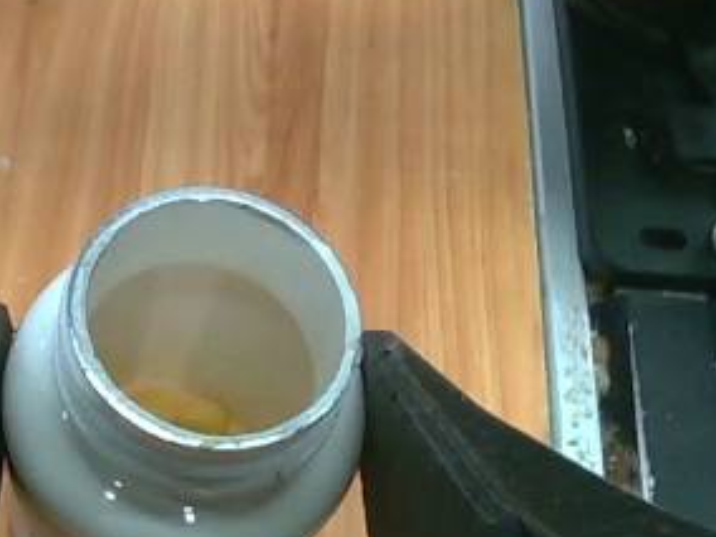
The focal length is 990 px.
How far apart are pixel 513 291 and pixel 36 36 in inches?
6.31

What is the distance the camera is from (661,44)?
28.2 centimetres

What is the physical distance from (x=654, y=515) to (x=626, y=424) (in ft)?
0.52

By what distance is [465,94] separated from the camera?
0.29 m

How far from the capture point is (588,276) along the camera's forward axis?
0.26 m

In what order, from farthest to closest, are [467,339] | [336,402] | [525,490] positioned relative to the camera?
[467,339] → [336,402] → [525,490]

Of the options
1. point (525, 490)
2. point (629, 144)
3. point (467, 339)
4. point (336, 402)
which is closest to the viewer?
point (525, 490)

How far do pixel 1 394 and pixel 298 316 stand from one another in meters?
0.04

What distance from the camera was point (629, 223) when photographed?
0.26 meters

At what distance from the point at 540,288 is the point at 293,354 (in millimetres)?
141

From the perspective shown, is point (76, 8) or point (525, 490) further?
point (76, 8)

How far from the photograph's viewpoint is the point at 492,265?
10.23 inches

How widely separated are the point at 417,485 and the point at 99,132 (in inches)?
7.45

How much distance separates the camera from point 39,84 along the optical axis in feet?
0.92

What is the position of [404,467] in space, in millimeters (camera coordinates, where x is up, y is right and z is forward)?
(-23, 5, 118)

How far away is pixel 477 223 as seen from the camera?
0.874 ft

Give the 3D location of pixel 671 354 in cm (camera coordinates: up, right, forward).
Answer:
(-2.0, 7.4, 25.1)

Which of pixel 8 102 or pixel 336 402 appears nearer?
pixel 336 402

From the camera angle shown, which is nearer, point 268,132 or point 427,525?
point 427,525

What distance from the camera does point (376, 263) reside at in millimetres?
257

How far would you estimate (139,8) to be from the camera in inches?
11.77

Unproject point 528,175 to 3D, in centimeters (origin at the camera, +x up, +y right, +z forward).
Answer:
(2.6, 4.5, 27.6)
